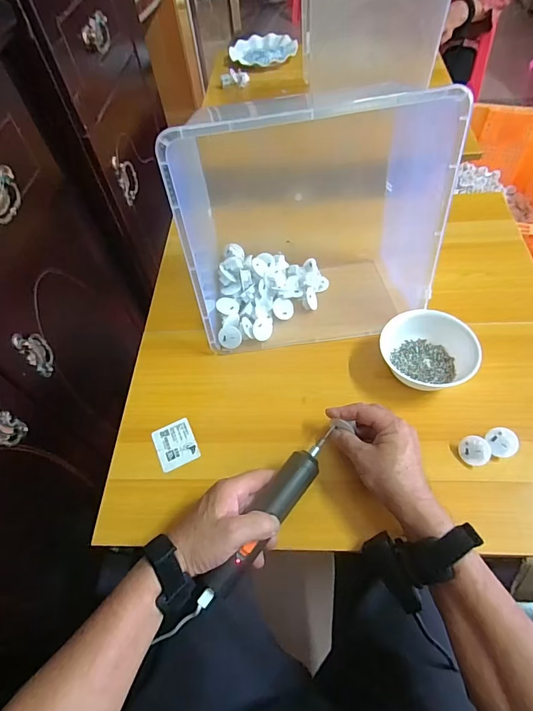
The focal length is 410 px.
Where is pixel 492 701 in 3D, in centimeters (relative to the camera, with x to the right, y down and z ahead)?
(17.5, 26.9, 32.1)

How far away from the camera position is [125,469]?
511 mm

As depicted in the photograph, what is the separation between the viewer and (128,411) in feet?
1.82

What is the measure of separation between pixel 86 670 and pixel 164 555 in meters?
0.10

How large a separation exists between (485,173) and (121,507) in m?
1.34

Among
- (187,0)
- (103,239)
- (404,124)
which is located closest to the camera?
(404,124)

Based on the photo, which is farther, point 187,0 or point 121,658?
point 187,0

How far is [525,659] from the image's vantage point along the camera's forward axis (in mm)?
317

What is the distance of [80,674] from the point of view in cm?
32.1

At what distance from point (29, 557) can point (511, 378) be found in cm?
67.3

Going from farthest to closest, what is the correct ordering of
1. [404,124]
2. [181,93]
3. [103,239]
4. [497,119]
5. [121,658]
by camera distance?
[181,93]
[497,119]
[103,239]
[404,124]
[121,658]

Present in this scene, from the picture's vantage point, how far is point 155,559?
1.220 feet

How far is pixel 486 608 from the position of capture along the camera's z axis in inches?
13.45

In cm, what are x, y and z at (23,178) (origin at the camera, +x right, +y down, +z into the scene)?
(-30.4, -22.2, 51.8)

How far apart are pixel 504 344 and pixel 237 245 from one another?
398 millimetres

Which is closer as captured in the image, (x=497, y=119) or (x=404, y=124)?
(x=404, y=124)

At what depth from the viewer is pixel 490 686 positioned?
0.32 metres

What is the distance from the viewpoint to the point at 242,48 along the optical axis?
1.07 metres

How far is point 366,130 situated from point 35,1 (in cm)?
42.5

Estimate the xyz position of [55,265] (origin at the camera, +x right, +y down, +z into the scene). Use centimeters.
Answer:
(-31.2, -13.3, 61.1)

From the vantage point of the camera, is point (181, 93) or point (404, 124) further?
point (181, 93)

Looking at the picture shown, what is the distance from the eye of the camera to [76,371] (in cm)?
67.1

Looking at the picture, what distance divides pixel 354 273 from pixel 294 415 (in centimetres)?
26.2
